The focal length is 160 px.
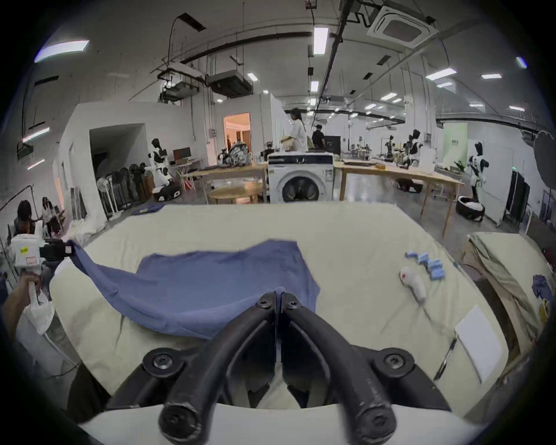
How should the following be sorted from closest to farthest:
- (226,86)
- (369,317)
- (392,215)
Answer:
(369,317)
(392,215)
(226,86)

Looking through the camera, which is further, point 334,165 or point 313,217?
point 334,165

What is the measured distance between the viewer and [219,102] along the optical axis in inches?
202.37

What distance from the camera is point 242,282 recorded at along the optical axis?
44.5 centimetres

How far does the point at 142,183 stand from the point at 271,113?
492.4cm

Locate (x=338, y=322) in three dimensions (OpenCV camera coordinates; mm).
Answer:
(139, 230, 317)

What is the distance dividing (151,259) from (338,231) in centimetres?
79.6

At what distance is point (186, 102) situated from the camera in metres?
4.519

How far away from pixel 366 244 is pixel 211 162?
638.2cm

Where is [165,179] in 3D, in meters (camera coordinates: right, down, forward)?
(-2.660, -1.025, 3.236)

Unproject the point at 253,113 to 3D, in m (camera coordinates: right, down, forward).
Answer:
(-0.932, -4.104, 5.292)

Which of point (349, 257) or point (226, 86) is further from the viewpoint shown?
point (226, 86)

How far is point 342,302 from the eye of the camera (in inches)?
14.47

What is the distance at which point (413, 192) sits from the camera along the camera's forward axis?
10.117 feet

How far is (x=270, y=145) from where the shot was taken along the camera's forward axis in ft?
8.669

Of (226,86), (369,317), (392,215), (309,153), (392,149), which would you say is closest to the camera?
(369,317)

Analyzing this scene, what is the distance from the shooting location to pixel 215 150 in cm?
582.3

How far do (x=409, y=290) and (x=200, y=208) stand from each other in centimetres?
118.4

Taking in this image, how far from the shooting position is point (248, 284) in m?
0.441

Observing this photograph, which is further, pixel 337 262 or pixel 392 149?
pixel 392 149

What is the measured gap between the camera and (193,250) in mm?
598

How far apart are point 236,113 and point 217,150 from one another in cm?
167.3

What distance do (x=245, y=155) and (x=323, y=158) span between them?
2.639 ft
